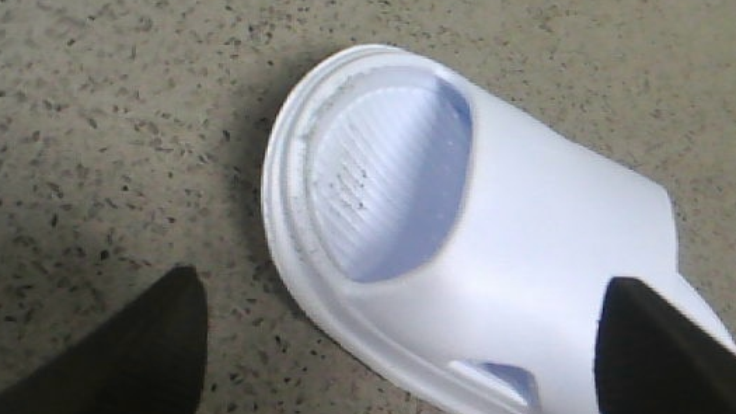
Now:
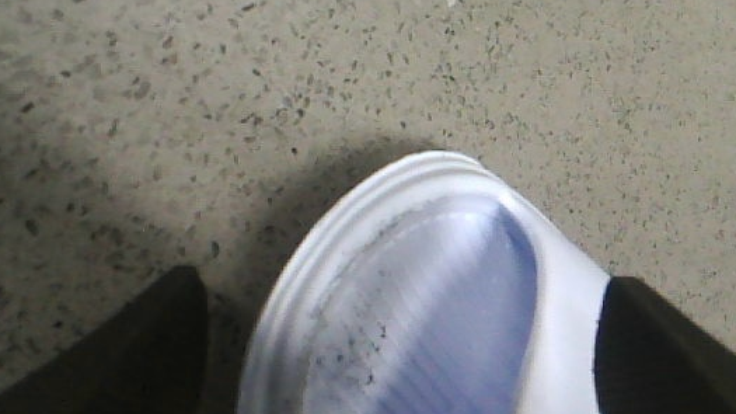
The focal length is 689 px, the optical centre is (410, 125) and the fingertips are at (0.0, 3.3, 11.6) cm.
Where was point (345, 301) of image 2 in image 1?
[326, 145]
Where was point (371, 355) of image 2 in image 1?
[358, 188]
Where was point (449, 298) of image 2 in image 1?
[412, 156]
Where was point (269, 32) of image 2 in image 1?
out of view
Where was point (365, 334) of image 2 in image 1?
[349, 172]
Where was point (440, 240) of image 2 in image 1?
[395, 109]
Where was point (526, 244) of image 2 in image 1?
[465, 107]
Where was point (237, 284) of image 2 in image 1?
[249, 159]
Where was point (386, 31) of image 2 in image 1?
out of view
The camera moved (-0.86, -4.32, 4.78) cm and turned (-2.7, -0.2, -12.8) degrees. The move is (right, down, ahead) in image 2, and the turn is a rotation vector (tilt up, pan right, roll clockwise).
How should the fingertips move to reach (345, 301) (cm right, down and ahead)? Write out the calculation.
In image 1: (326, 145)
Lens distortion: small
With the camera's turn undone = (326, 145) rotated by (2.7, 0.2, 12.8) degrees = (330, 94)
Shift in y = 94 - 301 = -207 px
Pixels from centre = 94 - 125 = -31 px
Depth = (focal length * move down - pixels from centre * move ahead) / shift = (689 * (-4.32) - (-31) * 4.78) / (-207) = (-2976.48 - (-148.18)) / (-207) = -2828.3 / (-207) = 13.7 cm
Right of the camera = (x - centre x) * depth / focal length = (345 - 410) * 13.7 / 689 = -1.3 cm
Down from the camera = (y - centre y) * depth / focal length = (301 - 125) * 13.7 / 689 = 3.5 cm
From the fingertips = (right, down, depth) - fingertips = (-1.3, 3.5, 13.7) - (0.0, 3.3, 11.6) = (-1.3, 0.2, 2.1) cm
If I closed now, would that point be between the fingertips? no
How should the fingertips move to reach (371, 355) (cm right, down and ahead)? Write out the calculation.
In image 1: (358, 188)
Lens distortion: small
With the camera's turn undone = (358, 188) rotated by (2.7, 0.2, 12.8) degrees = (352, 143)
Shift in y = 143 - 355 = -212 px
Pixels from centre = 143 - 125 = 18 px
Depth = (focal length * move down - pixels from centre * move ahead) / shift = (689 * (-4.32) - 18 * 4.78) / (-212) = (-2976.48 - 86.04) / (-212) = -3062.52 / (-212) = 14.4 cm
Right of the camera = (x - centre x) * depth / focal length = (371 - 410) * 14.4 / 689 = -0.8 cm
Down from the camera = (y - centre y) * depth / focal length = (355 - 125) * 14.4 / 689 = 4.8 cm
From the fingertips = (right, down, depth) - fingertips = (-0.8, 4.8, 14.4) - (0.0, 3.3, 11.6) = (-0.8, 1.5, 2.8) cm
If I closed now, would that point be between the fingertips? no
